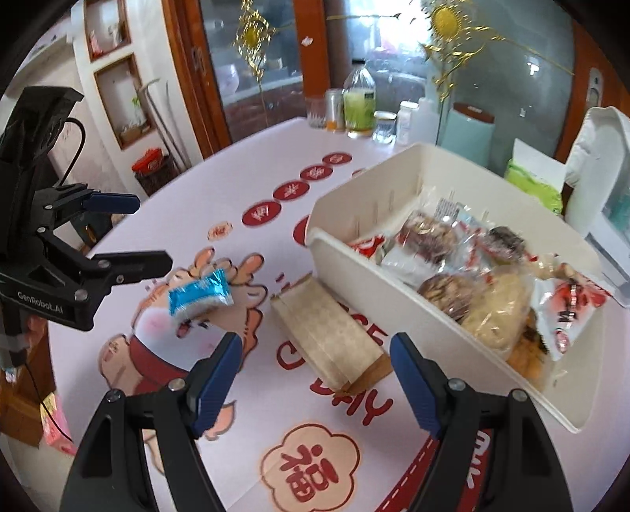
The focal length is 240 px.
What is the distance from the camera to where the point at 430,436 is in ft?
0.494

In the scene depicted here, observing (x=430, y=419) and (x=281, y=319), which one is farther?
(x=281, y=319)

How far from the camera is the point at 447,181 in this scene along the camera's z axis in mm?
290

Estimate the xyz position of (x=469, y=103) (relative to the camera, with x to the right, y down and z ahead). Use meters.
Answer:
(0.331, -0.361, 0.343)

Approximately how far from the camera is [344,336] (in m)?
0.204

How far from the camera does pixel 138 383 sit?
0.191 m

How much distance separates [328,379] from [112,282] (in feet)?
0.555

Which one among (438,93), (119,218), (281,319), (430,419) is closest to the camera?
(430,419)

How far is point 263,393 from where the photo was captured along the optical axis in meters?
0.189

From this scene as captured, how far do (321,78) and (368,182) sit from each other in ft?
1.591

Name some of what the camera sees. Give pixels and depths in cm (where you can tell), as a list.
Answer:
- teal canister (468, 136): 31.6 cm
- green packet (531, 182)
- white appliance (602, 189)
- beige wrapped snack (328, 338): 20.3 cm
- white bin (377, 291): 17.1 cm

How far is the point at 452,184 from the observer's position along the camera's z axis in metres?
0.286

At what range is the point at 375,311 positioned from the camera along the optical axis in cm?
19.8

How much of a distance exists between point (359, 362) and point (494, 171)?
0.539 meters

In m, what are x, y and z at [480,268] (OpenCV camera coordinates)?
(0.146, -0.003, 0.179)

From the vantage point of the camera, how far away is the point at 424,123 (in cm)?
36.5

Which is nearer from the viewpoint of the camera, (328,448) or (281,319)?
(328,448)

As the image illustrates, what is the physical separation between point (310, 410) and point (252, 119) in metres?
1.178
